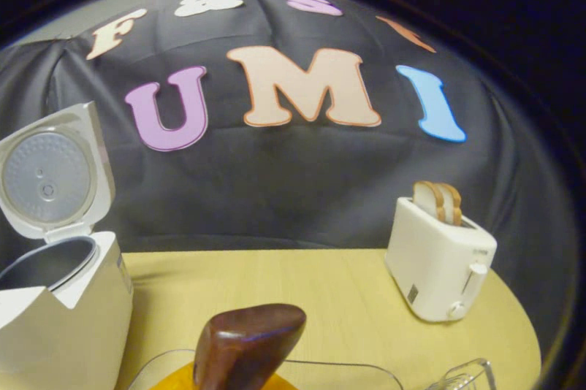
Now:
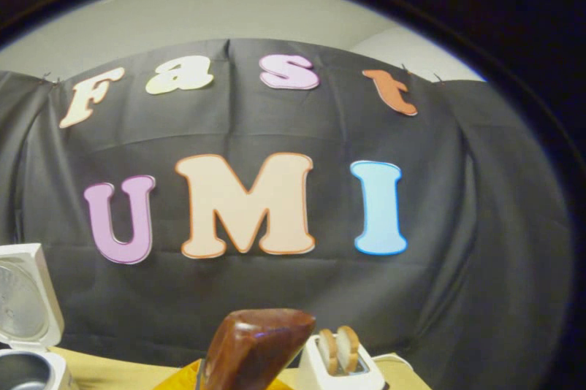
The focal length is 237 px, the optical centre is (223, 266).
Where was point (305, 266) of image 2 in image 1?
[375, 140]
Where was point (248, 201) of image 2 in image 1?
[307, 79]
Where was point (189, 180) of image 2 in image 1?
[243, 64]
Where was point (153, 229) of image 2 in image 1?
[207, 110]
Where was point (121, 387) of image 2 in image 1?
[182, 278]
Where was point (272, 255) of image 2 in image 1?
[341, 125]
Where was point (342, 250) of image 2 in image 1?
[409, 129]
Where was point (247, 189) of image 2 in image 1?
[304, 70]
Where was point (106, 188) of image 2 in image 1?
[150, 86]
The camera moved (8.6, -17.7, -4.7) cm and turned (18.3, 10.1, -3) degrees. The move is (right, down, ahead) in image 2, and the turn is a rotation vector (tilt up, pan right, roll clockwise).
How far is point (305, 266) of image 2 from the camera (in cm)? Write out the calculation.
Match in image 1: (375, 140)
Lens distortion: too large to triangulate
Depth by eye: about 63.7 cm
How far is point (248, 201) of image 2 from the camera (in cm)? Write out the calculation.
Match in image 1: (307, 79)
Lens distortion: too large to triangulate
Depth by eye: about 62.3 cm
